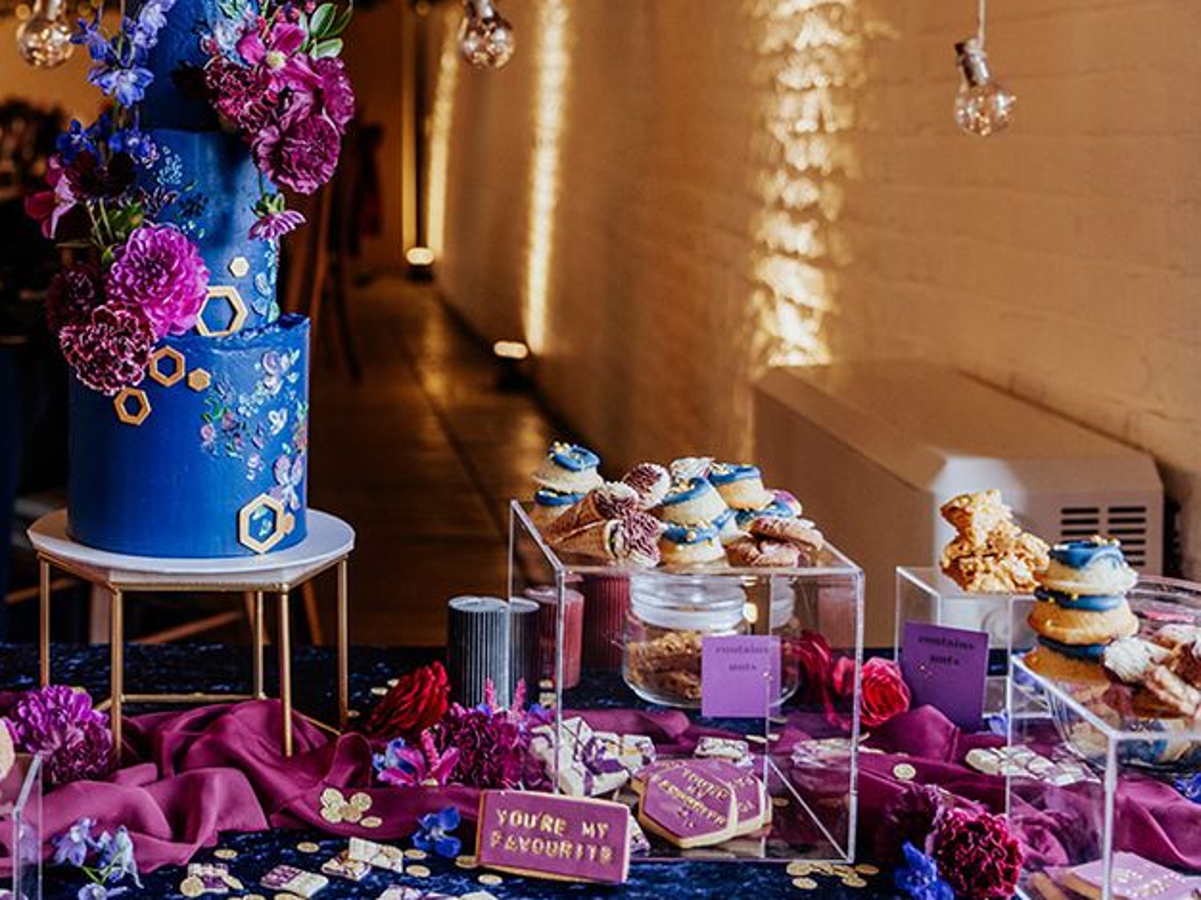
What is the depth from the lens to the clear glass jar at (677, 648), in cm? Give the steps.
Edges: (624, 636), (794, 636)
True span across the line of sight ≈ 17.6 cm
Span in the image = 794 - 624 = 170 px
Focal length ≈ 1620 px
Distance from the camera = focal length × true span / span in the image = 1620 × 17.6 / 170 = 167.7 cm
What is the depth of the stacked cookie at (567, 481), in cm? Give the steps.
Edges: (530, 515), (599, 459)
True span across the line of sight ≈ 9.7 cm
Span in the image = √((599 - 530)² + (515 - 459)²) = 89 px
Distance from the camera = focal length × true span / span in the image = 1620 × 9.7 / 89 = 176.6 cm
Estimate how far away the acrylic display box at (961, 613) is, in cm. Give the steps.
Edges: (899, 567), (997, 711)
True span across the line of sight ≈ 20.7 cm
Span in the image = √((997 - 899)² + (711 - 567)²) = 174 px
Distance from the camera = focal length × true span / span in the image = 1620 × 20.7 / 174 = 192.7 cm
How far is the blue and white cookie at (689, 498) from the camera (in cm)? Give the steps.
Edges: (657, 510), (729, 510)
True span across the line of sight ≈ 7.2 cm
Span in the image = 729 - 657 = 72 px
Distance from the camera = focal length × true span / span in the image = 1620 × 7.2 / 72 = 162.0 cm
